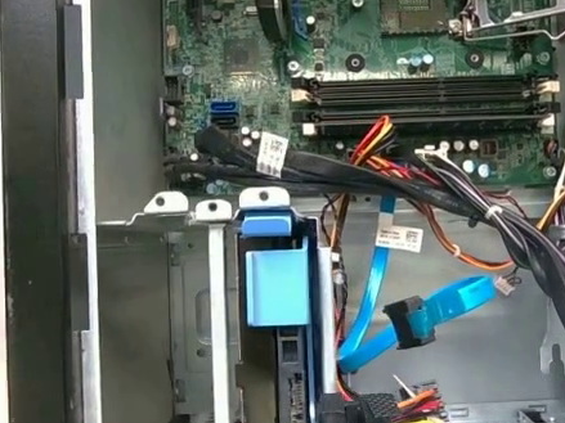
| range to the cage near (170, 332) | 13.1 inches. |
| d(the cage near (170, 332), the spot at pixel (77, 192)) | 7.1 inches. |
| d(the spot at pixel (415, 111), the spot at pixel (453, 95)) | 1.0 inches. |
| distance between the spot at pixel (463, 234) and the spot at pixel (1, 85) | 10.2 inches. |
| the spot at pixel (77, 192) range from camera | 6.8 inches. |
| the spot at pixel (366, 255) ↔ the spot at pixel (102, 345) distance | 6.6 inches. |
| the spot at pixel (453, 95) depth estimate | 12.0 inches. |
